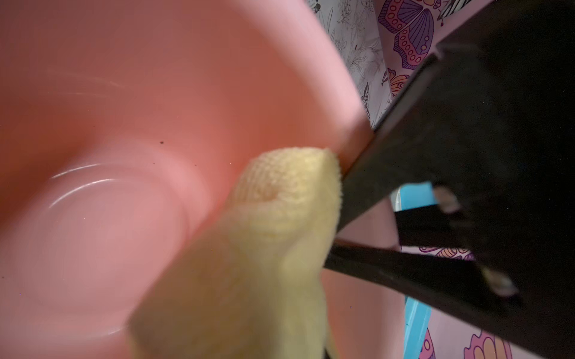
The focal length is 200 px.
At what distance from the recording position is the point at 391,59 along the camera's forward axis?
59.0 cm

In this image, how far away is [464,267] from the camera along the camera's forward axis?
0.215 ft

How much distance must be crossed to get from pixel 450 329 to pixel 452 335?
0.44 inches

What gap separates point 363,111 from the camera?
62 millimetres

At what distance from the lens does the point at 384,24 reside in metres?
0.532

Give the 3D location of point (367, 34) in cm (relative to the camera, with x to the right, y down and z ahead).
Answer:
(18.5, -28.7, 43.9)

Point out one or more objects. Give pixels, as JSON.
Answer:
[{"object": "salmon-pink bucket", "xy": [125, 124]}, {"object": "pale-yellow cloth", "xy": [265, 249]}]

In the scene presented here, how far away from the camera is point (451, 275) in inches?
2.59

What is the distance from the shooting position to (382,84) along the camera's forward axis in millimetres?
529

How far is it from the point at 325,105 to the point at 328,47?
0.046 feet

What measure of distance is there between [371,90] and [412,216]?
482mm

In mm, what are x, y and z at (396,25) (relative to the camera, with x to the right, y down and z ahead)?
(295, -362, 519)

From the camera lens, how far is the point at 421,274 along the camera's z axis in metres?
0.069

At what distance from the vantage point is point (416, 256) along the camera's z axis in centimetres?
7.4
